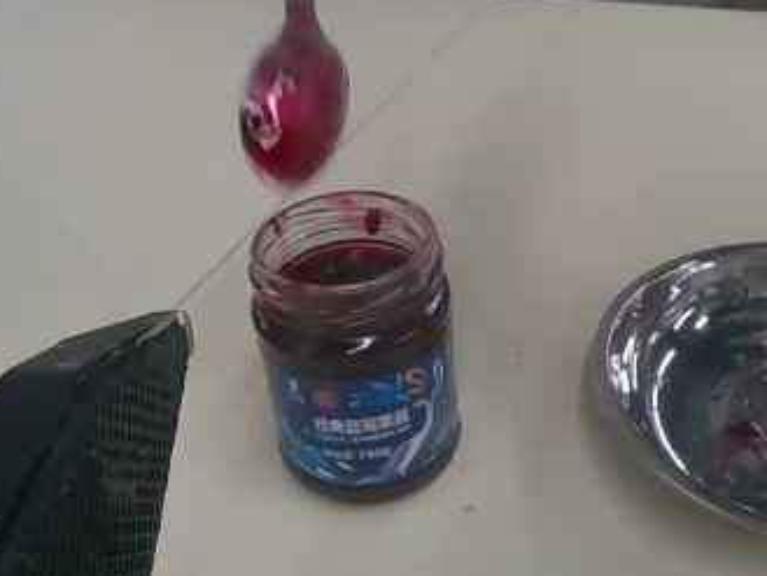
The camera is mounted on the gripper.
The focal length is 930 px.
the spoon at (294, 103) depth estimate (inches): 10.1
